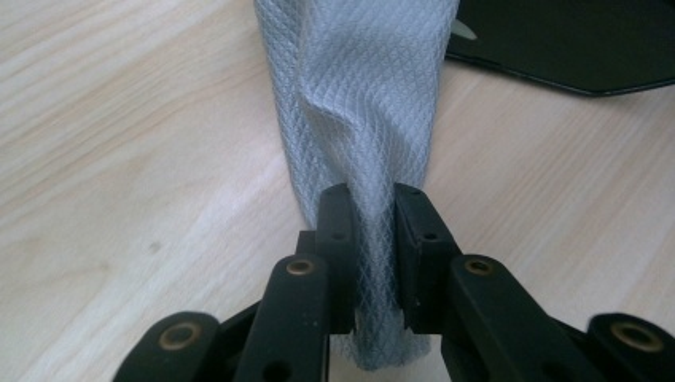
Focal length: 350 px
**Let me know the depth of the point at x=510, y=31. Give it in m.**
0.145

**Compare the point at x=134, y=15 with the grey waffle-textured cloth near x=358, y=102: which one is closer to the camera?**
grey waffle-textured cloth near x=358, y=102

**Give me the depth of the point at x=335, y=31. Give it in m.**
0.092

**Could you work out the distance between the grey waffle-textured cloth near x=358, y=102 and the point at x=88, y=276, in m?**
0.096

